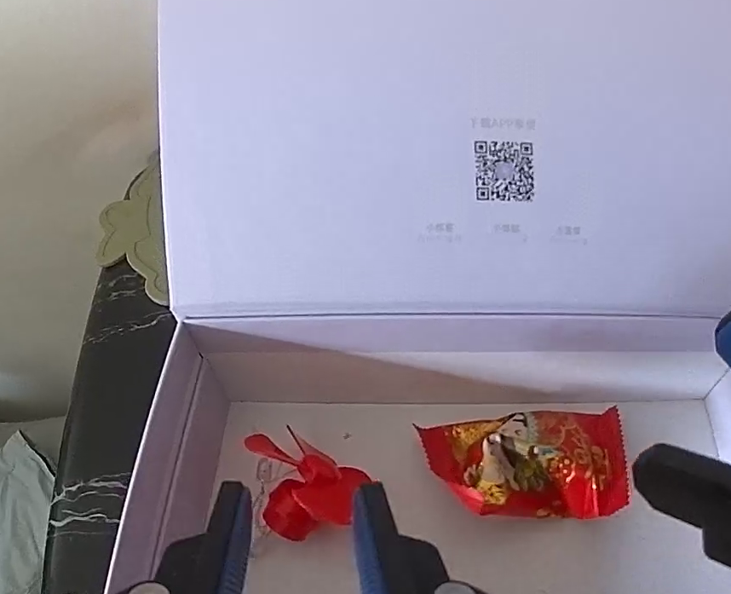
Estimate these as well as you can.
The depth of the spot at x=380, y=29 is 6 in.
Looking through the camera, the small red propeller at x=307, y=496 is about 6 in away.
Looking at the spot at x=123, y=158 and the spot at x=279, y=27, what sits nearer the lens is the spot at x=279, y=27.
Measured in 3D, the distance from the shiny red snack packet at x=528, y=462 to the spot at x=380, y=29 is 6 in.
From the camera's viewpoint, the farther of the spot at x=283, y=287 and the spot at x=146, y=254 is the spot at x=146, y=254.
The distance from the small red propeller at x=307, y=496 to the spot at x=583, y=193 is 5 in.
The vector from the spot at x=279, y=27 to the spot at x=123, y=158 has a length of 10 in.
